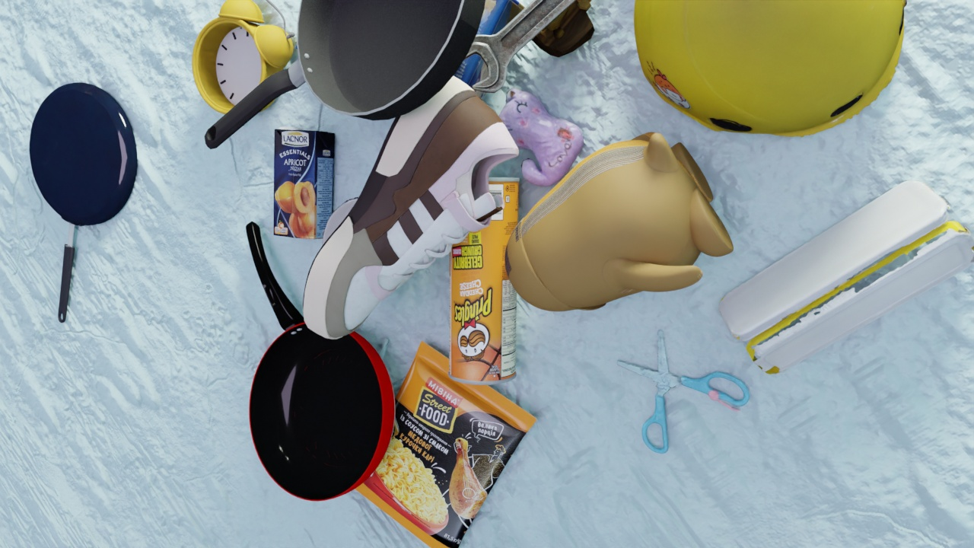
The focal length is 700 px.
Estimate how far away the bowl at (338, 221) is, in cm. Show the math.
Opposite edges: (334, 210), (394, 289)
Real size across the view ≈ 11.3 cm
Size in the image = √((394 - 334)² + (289 - 210)²) = 99 px
Depth = focal length · real size / size in the image = 700 · 11.3 / 99 = 79.9 cm
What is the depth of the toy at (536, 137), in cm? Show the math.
Opposite edges: (499, 114), (572, 165)
Real size across the view ≈ 9.3 cm
Size in the image = √((572 - 499)² + (165 - 114)²) = 89 px
Depth = focal length · real size / size in the image = 700 · 9.3 / 89 = 73.1 cm
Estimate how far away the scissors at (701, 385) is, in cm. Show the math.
Opposite edges: (643, 441), (744, 381)
Real size across the view ≈ 12.2 cm
Size in the image = √((744 - 643)² + (441 - 381)²) = 117 px
Depth = focal length · real size / size in the image = 700 · 12.2 / 117 = 73.0 cm
